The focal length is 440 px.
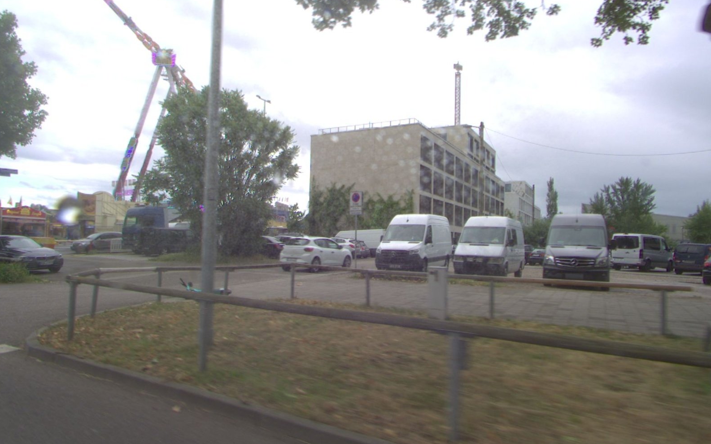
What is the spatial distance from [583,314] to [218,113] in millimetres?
7978

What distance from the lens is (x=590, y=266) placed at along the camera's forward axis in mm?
14059

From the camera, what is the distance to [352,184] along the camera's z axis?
53164 mm

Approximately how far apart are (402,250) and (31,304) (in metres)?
12.1

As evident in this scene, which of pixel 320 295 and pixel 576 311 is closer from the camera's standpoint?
pixel 576 311

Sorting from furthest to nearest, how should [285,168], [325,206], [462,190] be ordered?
[462,190] → [325,206] → [285,168]

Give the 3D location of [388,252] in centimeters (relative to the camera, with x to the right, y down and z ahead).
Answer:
(130, 119, 1772)

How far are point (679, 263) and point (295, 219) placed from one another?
114 feet

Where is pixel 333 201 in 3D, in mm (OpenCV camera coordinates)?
(-2678, -2511, 54253)

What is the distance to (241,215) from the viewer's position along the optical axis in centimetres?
2608

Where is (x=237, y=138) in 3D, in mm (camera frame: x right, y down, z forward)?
(-6322, -4301, 23445)

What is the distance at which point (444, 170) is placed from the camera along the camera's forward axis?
190 ft

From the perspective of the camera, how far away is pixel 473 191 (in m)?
72.8

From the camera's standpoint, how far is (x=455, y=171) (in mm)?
63293

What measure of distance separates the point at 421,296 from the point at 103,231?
34977mm

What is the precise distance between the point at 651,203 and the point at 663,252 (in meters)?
25.8

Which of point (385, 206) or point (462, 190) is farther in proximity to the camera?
point (462, 190)

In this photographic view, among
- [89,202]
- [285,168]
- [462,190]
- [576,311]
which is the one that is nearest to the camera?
[576,311]

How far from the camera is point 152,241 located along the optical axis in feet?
95.9

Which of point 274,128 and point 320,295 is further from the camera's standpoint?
point 274,128

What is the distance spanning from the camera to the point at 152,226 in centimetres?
3199

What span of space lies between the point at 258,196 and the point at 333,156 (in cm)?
3044

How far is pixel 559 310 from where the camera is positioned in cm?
952
